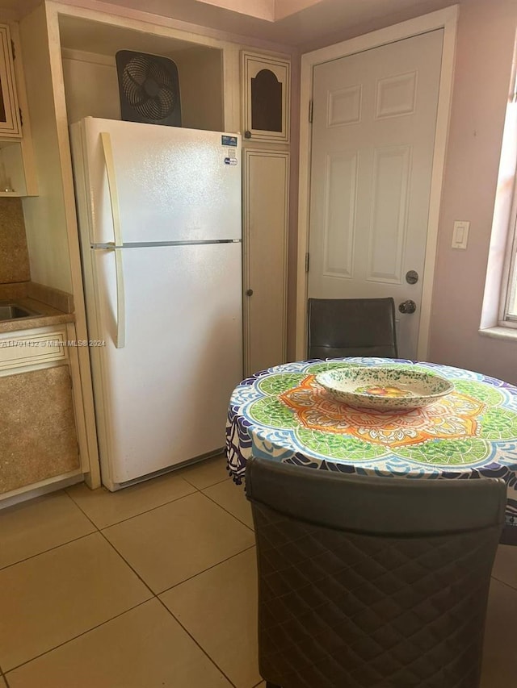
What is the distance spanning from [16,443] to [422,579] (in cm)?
196

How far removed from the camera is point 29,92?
2.29 metres

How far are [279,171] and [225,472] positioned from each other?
68.7 inches

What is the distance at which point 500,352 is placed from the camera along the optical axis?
223cm

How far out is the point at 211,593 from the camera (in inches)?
73.3

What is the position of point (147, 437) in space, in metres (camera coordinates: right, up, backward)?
(-0.56, -0.47, -2.50)

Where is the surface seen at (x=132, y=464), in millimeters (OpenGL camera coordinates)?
(-632, -606, -2482)

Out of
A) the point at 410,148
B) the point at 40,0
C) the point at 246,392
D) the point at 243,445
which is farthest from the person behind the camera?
the point at 410,148

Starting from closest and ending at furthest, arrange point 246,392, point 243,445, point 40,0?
point 243,445, point 246,392, point 40,0

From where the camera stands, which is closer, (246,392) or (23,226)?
(246,392)

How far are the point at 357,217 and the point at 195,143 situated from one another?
948mm

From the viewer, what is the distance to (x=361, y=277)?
8.98 feet

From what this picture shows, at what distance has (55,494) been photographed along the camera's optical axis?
2.50 m

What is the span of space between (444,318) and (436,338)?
0.11 m

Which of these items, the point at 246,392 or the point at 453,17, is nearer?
the point at 246,392

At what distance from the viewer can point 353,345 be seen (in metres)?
2.33

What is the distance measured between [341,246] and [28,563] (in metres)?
2.17

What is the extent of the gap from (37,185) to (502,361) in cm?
237

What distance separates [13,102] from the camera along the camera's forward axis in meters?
2.29

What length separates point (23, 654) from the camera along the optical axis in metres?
1.61

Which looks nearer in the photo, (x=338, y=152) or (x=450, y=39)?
(x=450, y=39)

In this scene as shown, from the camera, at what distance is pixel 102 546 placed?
212 centimetres

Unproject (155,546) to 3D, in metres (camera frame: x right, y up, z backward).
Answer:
(-0.44, -0.87, -2.12)
